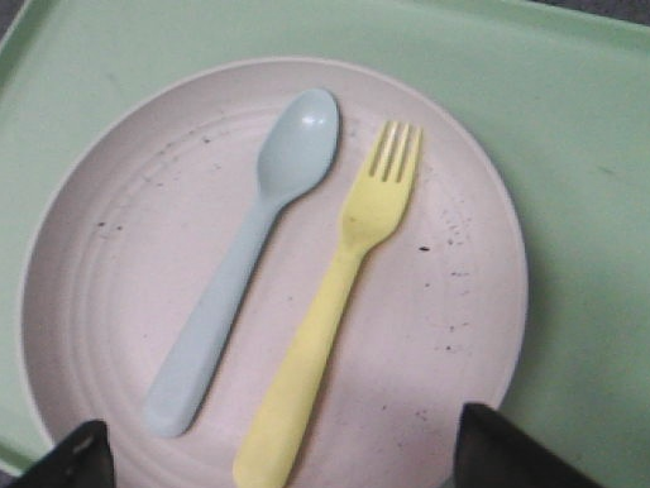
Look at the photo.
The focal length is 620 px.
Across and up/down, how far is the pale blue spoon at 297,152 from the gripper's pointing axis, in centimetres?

Go 0.4 centimetres right and 3.0 centimetres up.

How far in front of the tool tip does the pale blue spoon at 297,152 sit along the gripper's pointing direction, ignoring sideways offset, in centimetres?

18.5 centimetres from the fingertips.

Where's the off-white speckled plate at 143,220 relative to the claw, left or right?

Hmm, left.

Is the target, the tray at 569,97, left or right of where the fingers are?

From what I can see, right.

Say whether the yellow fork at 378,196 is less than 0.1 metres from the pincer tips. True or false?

False

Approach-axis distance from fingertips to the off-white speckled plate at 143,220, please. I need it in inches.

7.2 inches forward.

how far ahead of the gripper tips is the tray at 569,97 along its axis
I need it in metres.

Still 0.184 metres.

